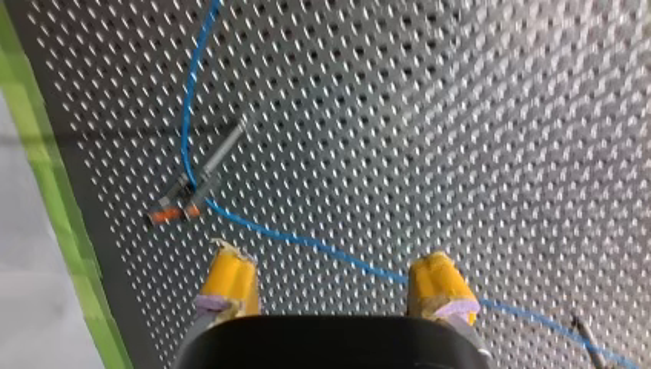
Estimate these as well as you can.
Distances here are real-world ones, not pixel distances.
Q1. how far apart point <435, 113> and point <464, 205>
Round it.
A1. Roughly 0.10 metres

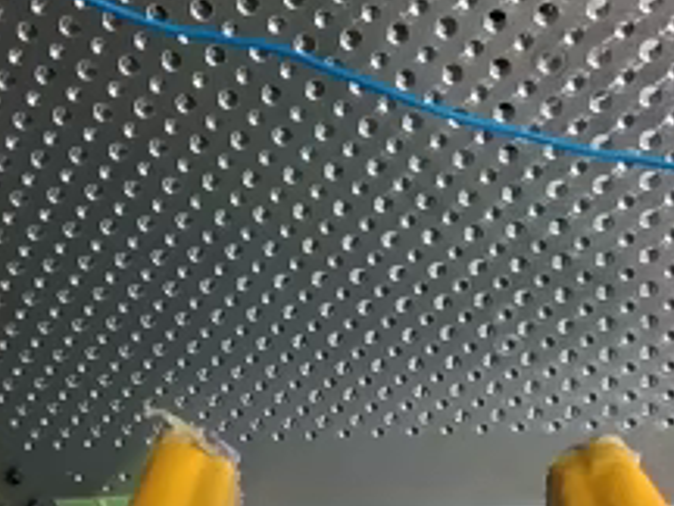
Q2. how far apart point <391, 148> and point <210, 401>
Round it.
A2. Roughly 0.20 metres

